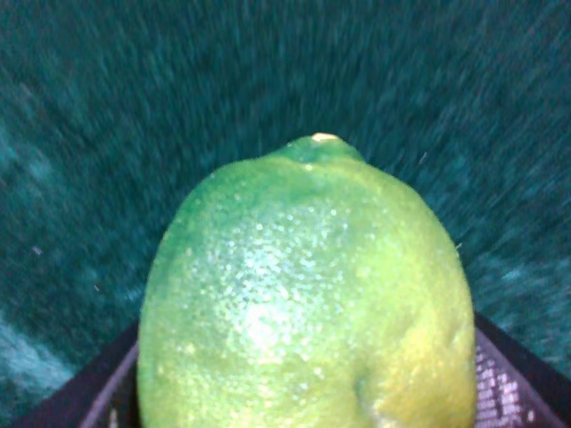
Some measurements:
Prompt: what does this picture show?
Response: a close-up of a green citrus fruit between dark gripper parts, over a dark teal fuzzy surface.

Prompt: Depth to the fruit at pixel (307, 295), please. Answer in a sentence.
Response: The estimated depth of the fruit at pixel (307, 295) from the camera is 80 mm.

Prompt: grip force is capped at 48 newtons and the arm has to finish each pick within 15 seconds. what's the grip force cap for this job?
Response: 48 newtons

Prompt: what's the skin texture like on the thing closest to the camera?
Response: it's shiny and finely dimpled, with lots of little bright glints.

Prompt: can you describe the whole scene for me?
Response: a green and yellowish citrus fruit, like a lime or an unripe lemon, fills the lower middle of the view with its pointed tip facing up. dark gripper parts show on both sides of it near the bottom. behind it is a blurry, dark teal surface that looks soft and fuzzy.

